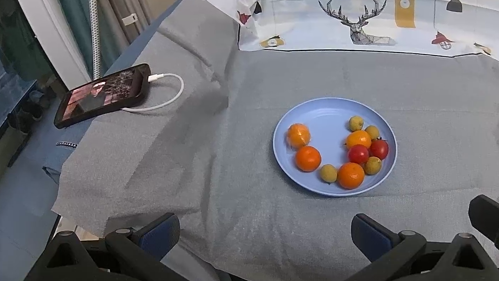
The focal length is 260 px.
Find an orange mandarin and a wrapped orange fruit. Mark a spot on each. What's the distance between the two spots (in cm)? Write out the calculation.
Orange mandarin: at (307, 158), depth ≈ 37.9 cm
Wrapped orange fruit: at (299, 135), depth ≈ 40.2 cm
Difference across the image ≈ 3.6 cm
Depth difference = 40.2 − 37.9 = 2.3 cm
Total distance = √(difference across the image² + depth difference²) = √(3.6² + 2.3²) = 4.3 cm
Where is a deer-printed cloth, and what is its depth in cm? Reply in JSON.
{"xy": [381, 17], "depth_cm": 62.9}
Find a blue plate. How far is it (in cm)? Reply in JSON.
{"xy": [303, 113], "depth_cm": 45.3}
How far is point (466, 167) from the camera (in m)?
0.351
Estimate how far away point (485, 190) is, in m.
0.316
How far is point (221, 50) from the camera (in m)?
0.465
